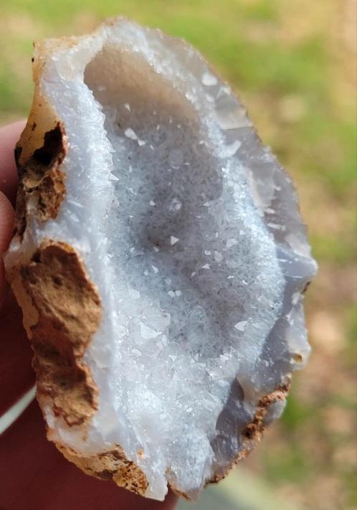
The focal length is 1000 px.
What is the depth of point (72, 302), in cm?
14.3
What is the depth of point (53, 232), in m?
0.144
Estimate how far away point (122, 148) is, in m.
0.161
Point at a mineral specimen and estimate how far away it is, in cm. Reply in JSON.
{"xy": [152, 262], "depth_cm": 16.2}
